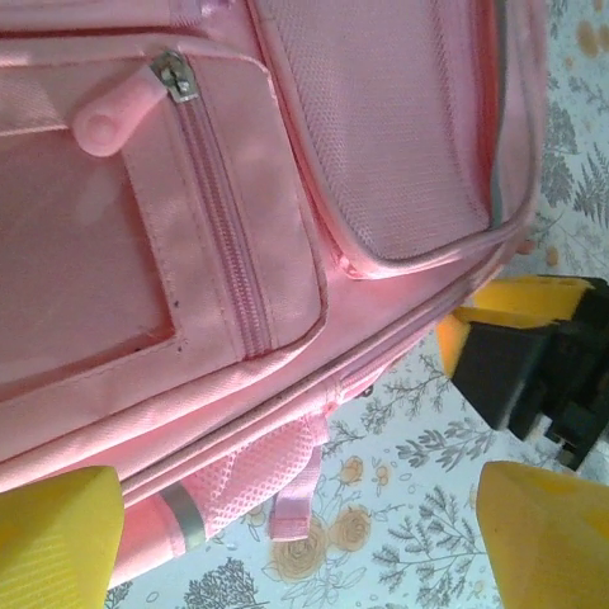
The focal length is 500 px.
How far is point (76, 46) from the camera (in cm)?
13.9
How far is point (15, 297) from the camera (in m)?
0.138
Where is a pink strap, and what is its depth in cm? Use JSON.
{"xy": [291, 514], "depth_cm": 29.0}
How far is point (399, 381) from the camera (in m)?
0.352
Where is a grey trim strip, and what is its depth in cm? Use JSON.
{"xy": [175, 495], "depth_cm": 19.5}
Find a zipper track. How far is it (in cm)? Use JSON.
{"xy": [194, 121], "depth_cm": 15.8}
